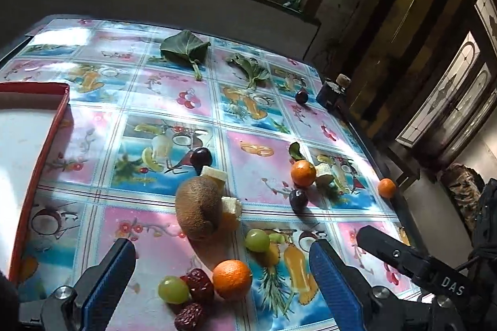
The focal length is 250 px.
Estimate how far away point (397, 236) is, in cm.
33.9
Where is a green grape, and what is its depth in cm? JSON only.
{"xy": [173, 289], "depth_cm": 18.4}
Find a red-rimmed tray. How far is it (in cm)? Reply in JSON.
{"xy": [40, 158], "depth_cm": 20.5}
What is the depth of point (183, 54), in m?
0.476
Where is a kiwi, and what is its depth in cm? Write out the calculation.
Location: (198, 209)
Edge pixels: (195, 177), (202, 239)
Size in pixels = √((202 - 195)² + (239 - 177)²) = 62 px
Physical size ≈ 5.9 cm
Distance from the camera = focal length · physical size / size in pixels = 250 · 5.9 / 62 = 23.8 cm
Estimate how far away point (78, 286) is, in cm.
7.3
